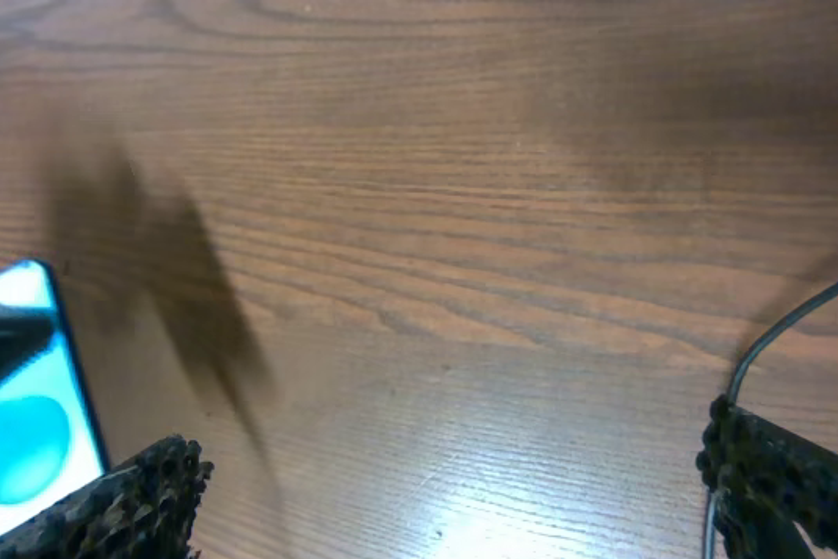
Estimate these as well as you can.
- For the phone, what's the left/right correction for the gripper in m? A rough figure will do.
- 0.22 metres to the left
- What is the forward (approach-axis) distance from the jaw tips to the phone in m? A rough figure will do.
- ~0.14 metres
